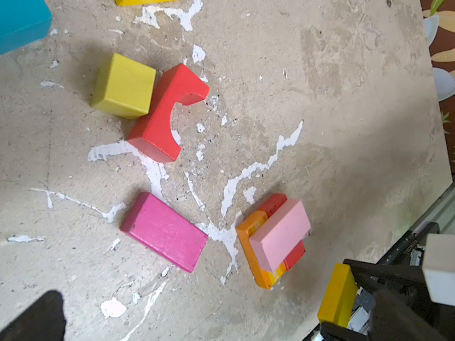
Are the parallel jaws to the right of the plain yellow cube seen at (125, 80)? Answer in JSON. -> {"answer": true}
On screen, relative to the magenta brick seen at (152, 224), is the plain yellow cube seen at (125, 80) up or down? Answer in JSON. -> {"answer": "up"}
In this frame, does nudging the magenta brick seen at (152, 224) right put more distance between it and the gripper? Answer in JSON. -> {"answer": false}
